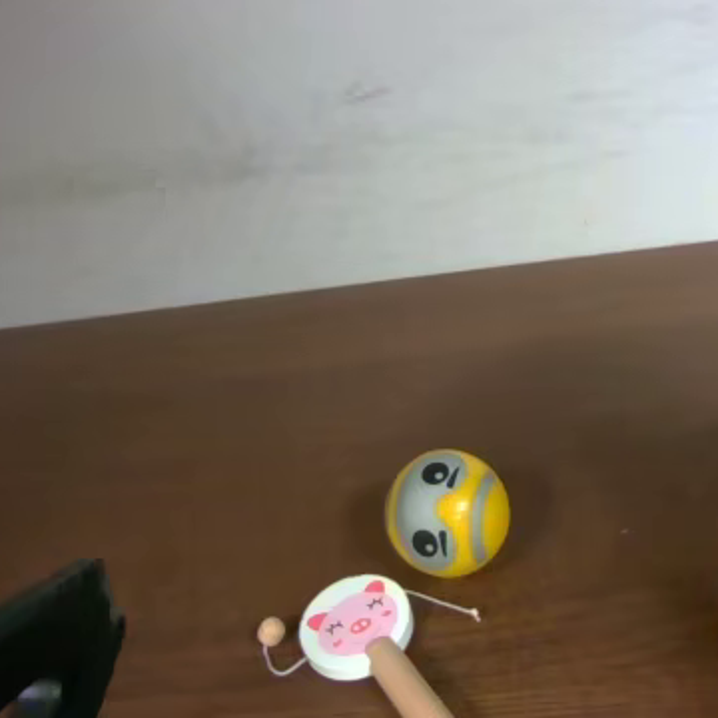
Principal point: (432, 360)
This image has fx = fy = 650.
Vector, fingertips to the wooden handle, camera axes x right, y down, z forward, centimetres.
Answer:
(-1.2, 9.2, 16.0)
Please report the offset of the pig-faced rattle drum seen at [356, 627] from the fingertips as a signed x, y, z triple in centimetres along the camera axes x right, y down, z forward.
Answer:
(-3.2, 8.1, 18.4)
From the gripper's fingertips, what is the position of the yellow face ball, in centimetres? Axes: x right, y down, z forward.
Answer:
(0.9, 2.5, 18.6)
